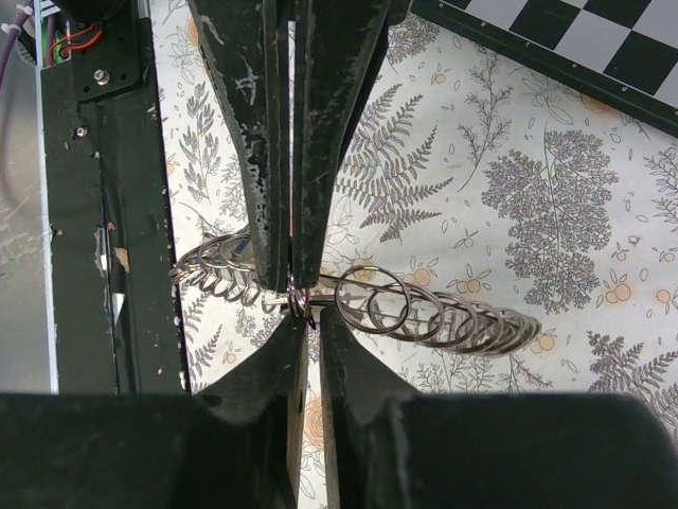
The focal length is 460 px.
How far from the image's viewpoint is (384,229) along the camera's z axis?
13.91 inches

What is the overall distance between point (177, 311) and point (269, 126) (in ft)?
1.040

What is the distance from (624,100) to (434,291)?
0.592 ft

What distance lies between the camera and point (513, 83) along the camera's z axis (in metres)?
0.352

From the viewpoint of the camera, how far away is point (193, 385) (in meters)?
0.363

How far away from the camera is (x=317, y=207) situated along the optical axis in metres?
0.101

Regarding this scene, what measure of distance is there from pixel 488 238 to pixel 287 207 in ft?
0.869

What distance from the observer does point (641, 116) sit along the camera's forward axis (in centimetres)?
32.0

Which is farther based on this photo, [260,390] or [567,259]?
[567,259]

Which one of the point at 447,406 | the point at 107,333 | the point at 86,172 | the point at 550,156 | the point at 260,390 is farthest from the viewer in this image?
the point at 86,172

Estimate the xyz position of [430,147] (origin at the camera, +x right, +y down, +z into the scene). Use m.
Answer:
(0.070, -0.082, 0.356)

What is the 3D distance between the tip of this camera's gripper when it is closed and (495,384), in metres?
0.220

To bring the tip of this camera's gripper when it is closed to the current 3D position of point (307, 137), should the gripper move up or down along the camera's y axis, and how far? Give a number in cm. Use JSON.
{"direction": "up", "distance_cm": 4.4}

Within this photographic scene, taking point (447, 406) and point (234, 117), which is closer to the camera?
point (447, 406)

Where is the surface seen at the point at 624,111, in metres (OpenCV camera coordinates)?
(0.197, -0.098, 0.325)

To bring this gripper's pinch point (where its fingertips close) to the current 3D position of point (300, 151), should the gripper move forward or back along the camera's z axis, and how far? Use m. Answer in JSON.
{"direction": "back", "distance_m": 0.055}

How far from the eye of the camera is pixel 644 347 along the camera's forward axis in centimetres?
30.9

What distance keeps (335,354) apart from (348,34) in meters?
0.066

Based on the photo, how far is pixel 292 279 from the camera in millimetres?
113

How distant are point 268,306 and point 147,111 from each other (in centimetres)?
21.5

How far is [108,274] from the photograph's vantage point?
389mm

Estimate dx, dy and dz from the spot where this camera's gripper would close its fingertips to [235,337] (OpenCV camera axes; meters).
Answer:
(-0.074, 0.046, 0.213)

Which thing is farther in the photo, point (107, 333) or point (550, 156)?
point (107, 333)

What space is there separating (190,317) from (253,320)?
5.6 centimetres

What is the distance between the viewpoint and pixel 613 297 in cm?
31.7

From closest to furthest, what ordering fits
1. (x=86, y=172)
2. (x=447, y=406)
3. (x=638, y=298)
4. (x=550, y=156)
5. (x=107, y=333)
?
(x=447, y=406)
(x=638, y=298)
(x=550, y=156)
(x=107, y=333)
(x=86, y=172)

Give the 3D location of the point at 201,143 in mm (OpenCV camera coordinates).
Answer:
(-120, -96, 394)
